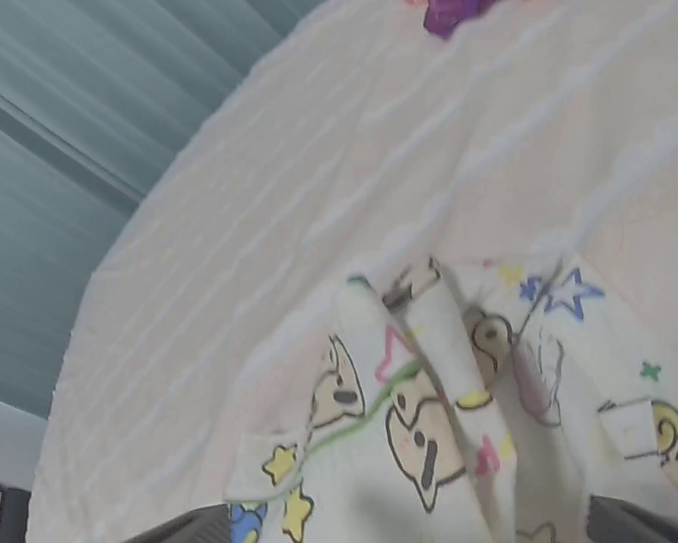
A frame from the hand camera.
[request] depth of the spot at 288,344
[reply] 9.5 inches
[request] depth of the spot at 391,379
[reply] 4.9 inches
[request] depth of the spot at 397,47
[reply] 15.9 inches
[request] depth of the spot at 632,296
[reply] 4.7 inches
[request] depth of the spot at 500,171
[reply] 7.8 inches
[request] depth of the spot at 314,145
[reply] 15.8 inches
